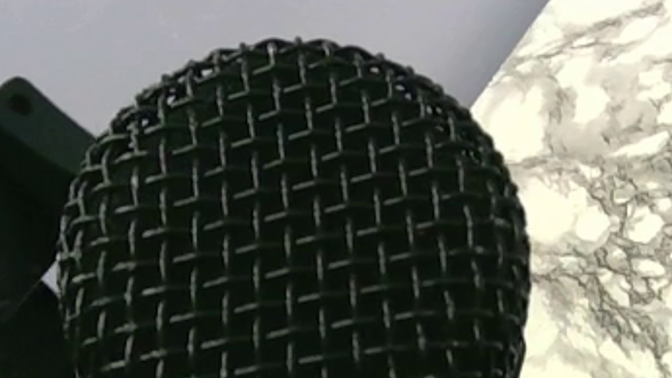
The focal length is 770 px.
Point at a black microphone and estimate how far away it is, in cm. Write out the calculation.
Pixel: (295, 256)
Edges: (68, 347), (528, 255)
Size in pixels = √((528 - 68)² + (347 - 255)²) = 469 px
True size ≈ 5.3 cm
Depth = focal length · true size / size in pixels = 770 · 5.3 / 469 = 8.7 cm
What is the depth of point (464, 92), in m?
0.77
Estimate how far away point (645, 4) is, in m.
0.60
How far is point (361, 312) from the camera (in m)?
0.08
